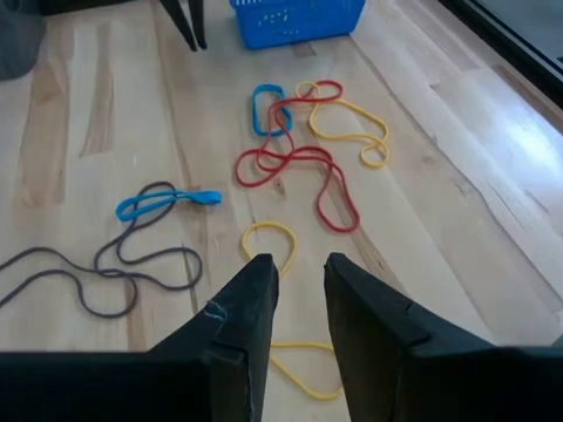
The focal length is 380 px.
Guess how far the surface at (501, 106) is from the lens. I need it in centimeters. A rough figure will do. Say it as you would aloud. -> Thirty-six centimetres
What is the depth value of the surface at (109, 287)? I need it in centimeters. A rough figure will do. Say it as you would aloud. -> Twenty-six centimetres
For my depth test, please say which of the surface at (48, 28) and the surface at (548, 185) is the farther object. -> The surface at (48, 28)
Tell me the distance between the camera and the surface at (235, 94). I need it in centimeters. A rough figure will do. Say it as you would aloud. -> Thirty-eight centimetres
